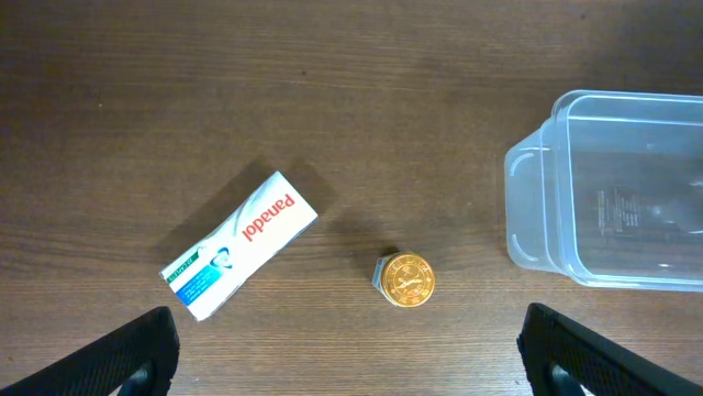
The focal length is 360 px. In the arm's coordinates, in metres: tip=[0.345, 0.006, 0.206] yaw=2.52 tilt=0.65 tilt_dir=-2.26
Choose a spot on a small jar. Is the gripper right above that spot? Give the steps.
Small jar: at (403, 275)
Where the gripper would land: (337, 285)
Gap right in the image ≈ 0.048 m
Gap up in the image ≈ 0.011 m
Image right, in the arm's axes = (cos(yaw), sin(yaw)) = (cos(2.52), sin(2.52)) = (-0.813, 0.582)
Image up, in the arm's axes = (-sin(yaw), cos(yaw)) = (-0.582, -0.813)
Move = gap right × image right + gap up × image up = 0.048 × (-0.813, 0.582) + 0.011 × (-0.582, -0.813) = (-0.045, 0.019) m
Target = tip + move = (0.345, 0.006) + (-0.045, 0.019) = (0.300, 0.025) m
Length of the move = √((-0.045)² + 0.019²) = 0.049 m
Lined up (within 0.02 m)? 0.049 ≥ 0.02, so no
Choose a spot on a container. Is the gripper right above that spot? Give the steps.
Container: at (604, 171)
Where the gripper would land: (337, 285)
Gap right in the image ≈ 0.255 m
Gap up in the image ≈ 0.110 m
Image right, in the arm's axes = (cos(yaw), sin(yaw)) = (cos(2.52), sin(2.52)) = (-0.813, 0.582)
Image up, in the arm's axes = (-sin(yaw), cos(yaw)) = (-0.582, -0.813)
Move = gap right × image right + gap up × image up = 0.255 × (-0.813, 0.582) + 0.110 × (-0.582, -0.813) = (-0.271, 0.059) m
Target = tip + move = (0.345, 0.006) + (-0.271, 0.059) = (0.074, 0.065) m
Length of the move = √((-0.271)² + 0.059²) = 0.277 m
Lined up (within 0.02 m)? 0.277 ≥ 0.02, so no
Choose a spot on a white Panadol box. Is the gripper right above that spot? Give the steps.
White Panadol box: at (211, 270)
Where the gripper would land: (337, 285)
Gap right in the image ≈ -0.096 m
Gap up in the image ≈ 0.012 m
Image right, in the arm's axes = (cos(yaw), sin(yaw)) = (cos(2.52), sin(2.52)) = (-0.813, 0.582)
Image up, in the arm's axes = (-sin(yaw), cos(yaw)) = (-0.582, -0.813)
Move = gap right × image right + gap up × image up = -0.096 × (-0.813, 0.582) + 0.012 × (-0.582, -0.813) = (0.071, -0.066) m
Target = tip + move = (0.345, 0.006) + (0.071, -0.066) = (0.416, -0.060) m
Length of the move = √(0.071² + (-0.066)²) = 0.097 m
Lined up (within 0.02 m)? 0.097 ≥ 0.02, so no
